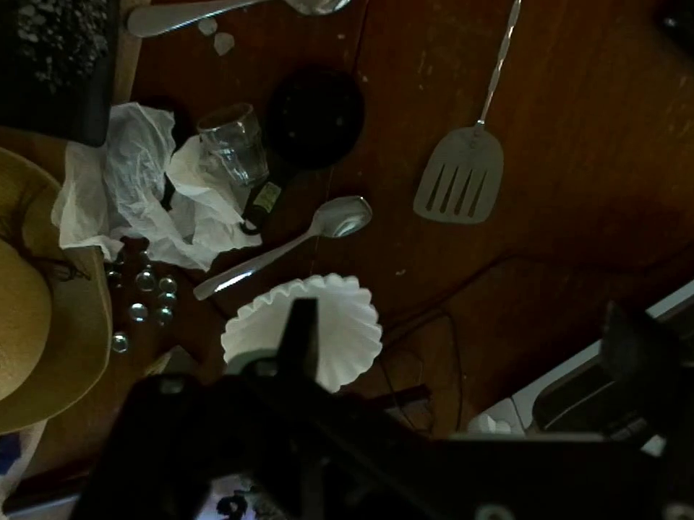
What is the distance between the camera and the spot at pixel column 65, row 399, in m? Digits only.
0.56
What is the distance between the camera and the spot at pixel column 355, row 243, in m? Digits only.
0.53
What is the distance between the camera and the spot at pixel column 538, row 404, in m? Digits only.
0.56
What is the distance between the camera and the spot at pixel column 139, row 290, in m? Digits only.
0.56
